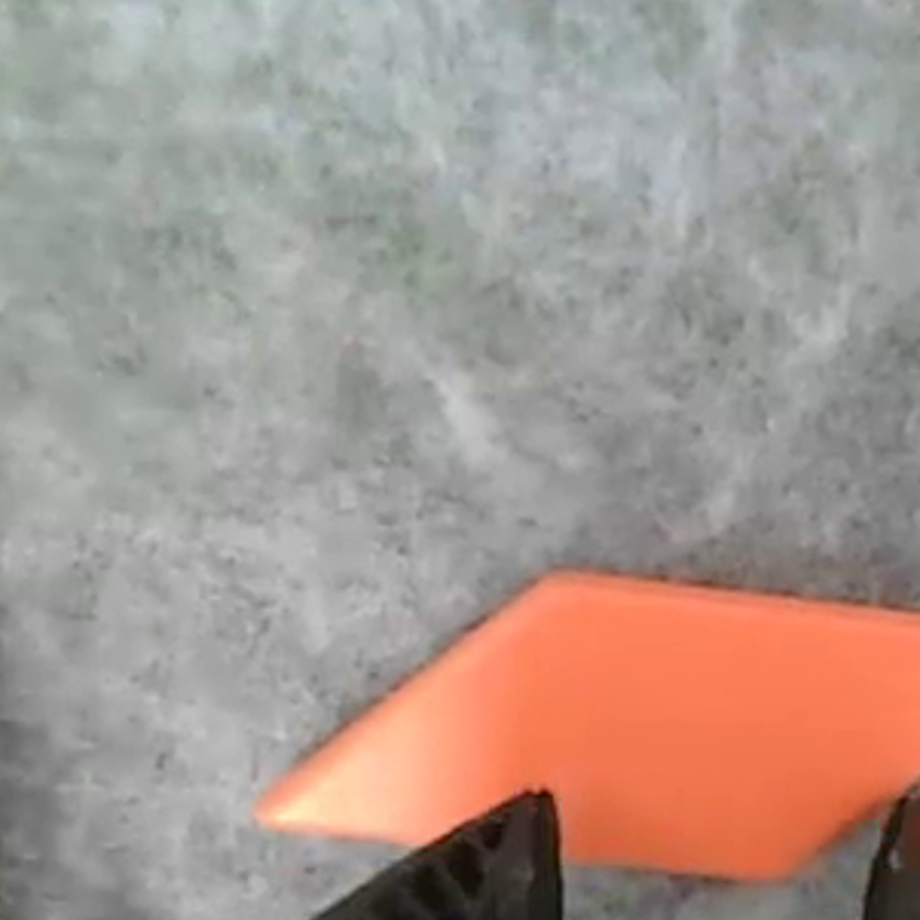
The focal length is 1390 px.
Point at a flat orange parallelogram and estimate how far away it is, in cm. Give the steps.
Position in the image: (686, 719)
Edges: (654, 868), (685, 586)
Size in the image = √((685 − 654)² + (868 − 586)²) = 284 px
True size ≈ 2.7 cm
Distance = focal length × true size / size in the image = 1390 × 2.7 / 284 = 13.2 cm
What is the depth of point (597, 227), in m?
0.124
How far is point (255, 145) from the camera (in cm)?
12.2
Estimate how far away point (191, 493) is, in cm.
12.7
